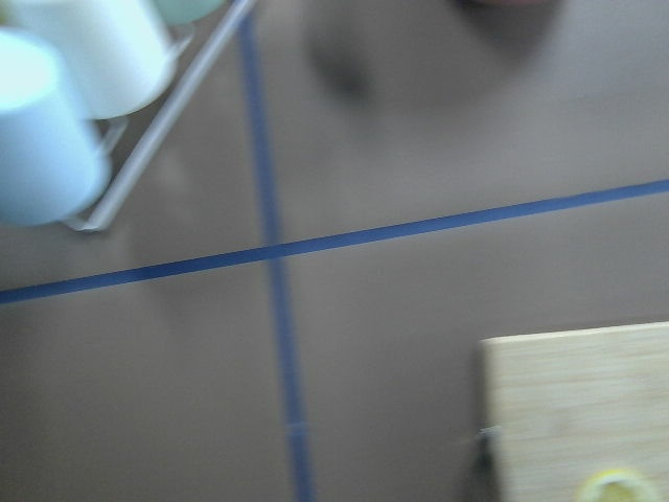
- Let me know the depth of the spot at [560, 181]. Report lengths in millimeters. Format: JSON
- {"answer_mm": 389}
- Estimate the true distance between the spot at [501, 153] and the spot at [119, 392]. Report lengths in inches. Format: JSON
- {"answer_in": 13.8}
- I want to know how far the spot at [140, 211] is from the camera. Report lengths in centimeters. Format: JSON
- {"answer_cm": 38.2}
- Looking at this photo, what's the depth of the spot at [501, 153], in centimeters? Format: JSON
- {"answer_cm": 39.1}
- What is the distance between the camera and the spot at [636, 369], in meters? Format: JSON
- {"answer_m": 0.362}
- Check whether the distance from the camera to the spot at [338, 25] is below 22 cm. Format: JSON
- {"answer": false}
